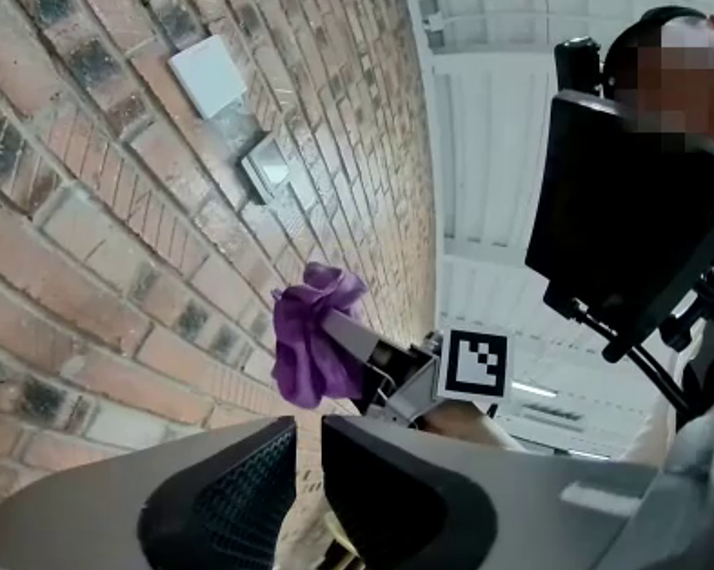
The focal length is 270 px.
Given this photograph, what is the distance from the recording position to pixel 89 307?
0.683 ft

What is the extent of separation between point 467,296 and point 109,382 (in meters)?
3.020

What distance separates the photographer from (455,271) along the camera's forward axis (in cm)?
264.5

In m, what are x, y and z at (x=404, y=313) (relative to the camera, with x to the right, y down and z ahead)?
(0.248, 0.147, 1.455)

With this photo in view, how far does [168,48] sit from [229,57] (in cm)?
9.1

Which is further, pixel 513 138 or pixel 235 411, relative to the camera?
pixel 513 138

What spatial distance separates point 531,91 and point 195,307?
1821 mm

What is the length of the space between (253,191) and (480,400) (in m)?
0.395

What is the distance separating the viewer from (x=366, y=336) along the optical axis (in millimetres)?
269

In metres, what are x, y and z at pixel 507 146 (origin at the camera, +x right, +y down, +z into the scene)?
(0.959, -0.831, 1.530)

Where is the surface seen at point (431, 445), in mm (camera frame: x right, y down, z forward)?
(26, 54, 86)

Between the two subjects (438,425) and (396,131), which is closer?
(438,425)

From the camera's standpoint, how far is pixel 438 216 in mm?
1775

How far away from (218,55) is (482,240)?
7.652ft

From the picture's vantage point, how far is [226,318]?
15.58 inches

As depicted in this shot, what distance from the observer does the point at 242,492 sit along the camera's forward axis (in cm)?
7.0

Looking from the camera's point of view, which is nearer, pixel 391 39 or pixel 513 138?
pixel 391 39

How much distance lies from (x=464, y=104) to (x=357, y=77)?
118.7 centimetres

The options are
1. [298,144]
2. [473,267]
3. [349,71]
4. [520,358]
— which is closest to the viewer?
[298,144]

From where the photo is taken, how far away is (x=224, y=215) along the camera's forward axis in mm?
350

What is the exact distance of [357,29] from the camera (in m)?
0.538

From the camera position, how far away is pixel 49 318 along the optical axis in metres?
0.170

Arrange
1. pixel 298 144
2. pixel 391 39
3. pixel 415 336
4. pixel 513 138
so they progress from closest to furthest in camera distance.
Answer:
pixel 298 144 < pixel 391 39 < pixel 513 138 < pixel 415 336
